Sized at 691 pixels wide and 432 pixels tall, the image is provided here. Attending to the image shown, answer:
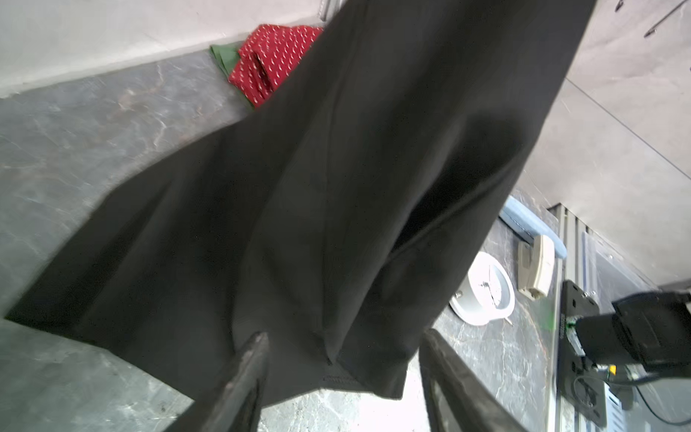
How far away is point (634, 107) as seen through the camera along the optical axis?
45.3 centimetres

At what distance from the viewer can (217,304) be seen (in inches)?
9.84

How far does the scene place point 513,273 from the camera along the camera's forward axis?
0.432m

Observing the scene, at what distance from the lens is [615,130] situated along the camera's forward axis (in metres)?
0.485

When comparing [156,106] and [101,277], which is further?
[156,106]

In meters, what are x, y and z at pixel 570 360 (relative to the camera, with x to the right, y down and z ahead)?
(0.330, 0.197, 0.373)

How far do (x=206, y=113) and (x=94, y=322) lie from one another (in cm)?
26.3

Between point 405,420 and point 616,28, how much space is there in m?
0.640

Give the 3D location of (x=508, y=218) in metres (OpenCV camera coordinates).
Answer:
(0.309, 0.005, 0.476)

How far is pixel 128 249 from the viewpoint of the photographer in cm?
24.3

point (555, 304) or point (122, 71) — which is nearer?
point (122, 71)

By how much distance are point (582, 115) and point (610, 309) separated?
35.5 centimetres

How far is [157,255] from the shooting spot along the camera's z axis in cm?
25.1

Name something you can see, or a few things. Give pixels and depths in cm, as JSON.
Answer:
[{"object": "hem", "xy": [336, 377], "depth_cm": 25.8}, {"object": "clock", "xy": [487, 288], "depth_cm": 34.3}]

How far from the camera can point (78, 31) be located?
1.011 feet

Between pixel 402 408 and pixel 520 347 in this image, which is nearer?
pixel 402 408

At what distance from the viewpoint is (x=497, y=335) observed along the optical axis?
0.360m

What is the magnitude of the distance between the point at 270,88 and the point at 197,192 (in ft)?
0.567
